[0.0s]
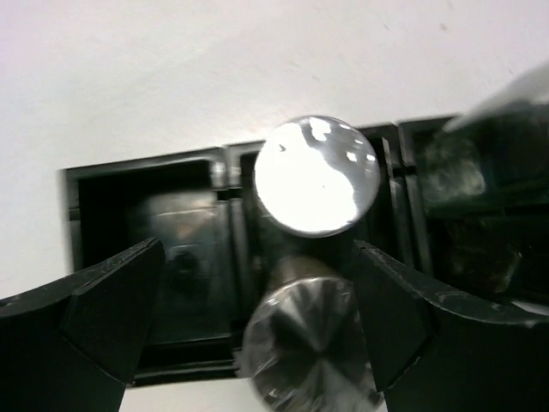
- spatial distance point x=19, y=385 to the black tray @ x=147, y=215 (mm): 258
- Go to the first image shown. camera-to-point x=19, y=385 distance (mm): 67
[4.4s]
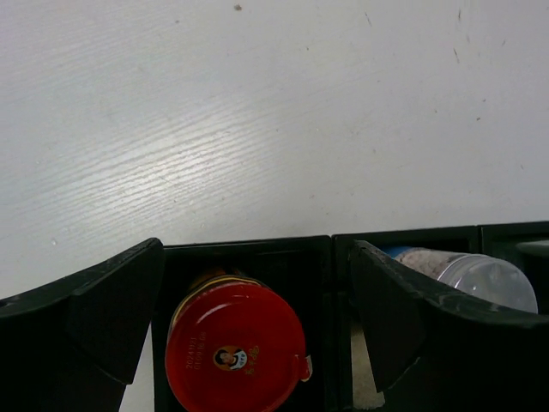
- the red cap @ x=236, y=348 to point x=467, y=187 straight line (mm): 307
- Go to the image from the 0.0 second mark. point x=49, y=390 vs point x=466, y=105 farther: point x=466, y=105
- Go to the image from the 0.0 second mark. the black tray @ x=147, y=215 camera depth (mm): 315
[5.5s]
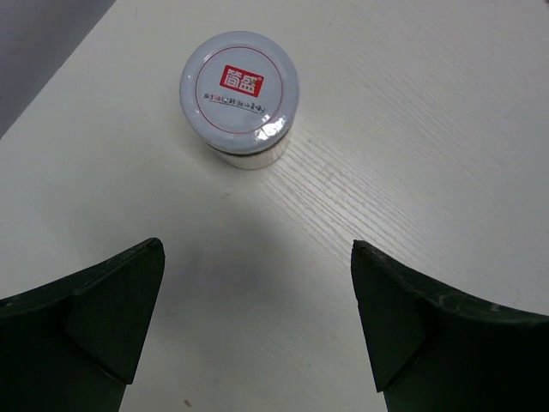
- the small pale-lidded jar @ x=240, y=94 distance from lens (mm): 170
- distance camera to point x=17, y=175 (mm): 266
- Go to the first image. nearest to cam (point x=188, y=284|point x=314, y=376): point x=314, y=376
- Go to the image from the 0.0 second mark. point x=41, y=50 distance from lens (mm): 331
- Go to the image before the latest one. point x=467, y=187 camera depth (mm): 347
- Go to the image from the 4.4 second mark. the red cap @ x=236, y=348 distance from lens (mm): 152
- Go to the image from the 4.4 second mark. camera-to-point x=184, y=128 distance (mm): 288
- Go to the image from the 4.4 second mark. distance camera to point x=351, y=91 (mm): 322
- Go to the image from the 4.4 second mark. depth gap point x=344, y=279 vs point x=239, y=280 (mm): 54
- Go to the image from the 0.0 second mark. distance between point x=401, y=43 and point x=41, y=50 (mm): 350
